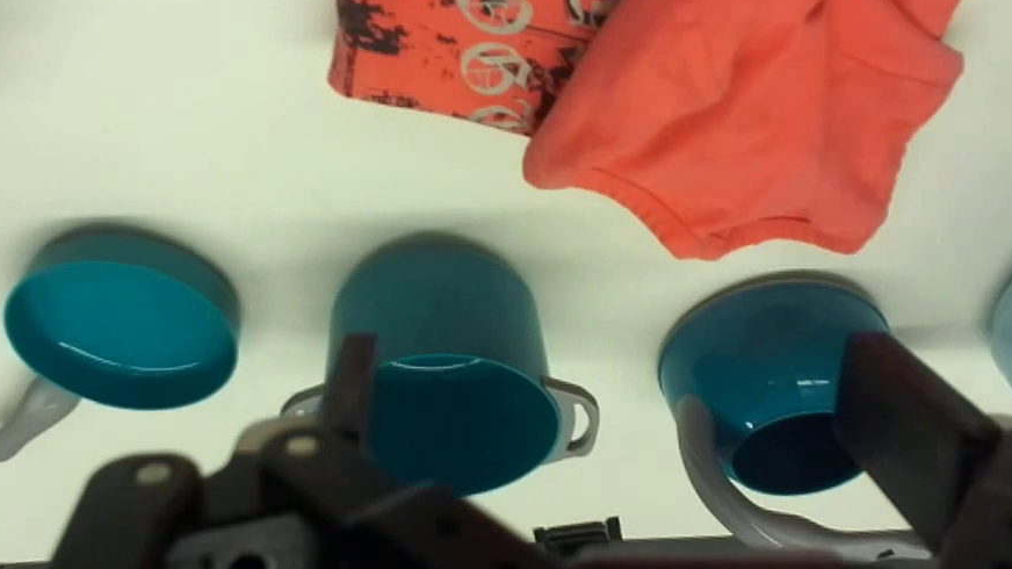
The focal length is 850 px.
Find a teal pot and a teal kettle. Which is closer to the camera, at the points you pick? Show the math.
Teal pot: pixel (441, 311), depth ≈ 38.5 cm
Teal kettle: pixel (759, 360), depth ≈ 43.2 cm
Depths: 38.5 < 43.2
Answer: teal pot
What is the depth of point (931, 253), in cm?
44.1
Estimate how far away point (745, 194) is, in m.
0.343
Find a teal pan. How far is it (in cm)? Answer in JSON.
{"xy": [121, 319], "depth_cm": 45.3}
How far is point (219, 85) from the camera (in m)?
0.360
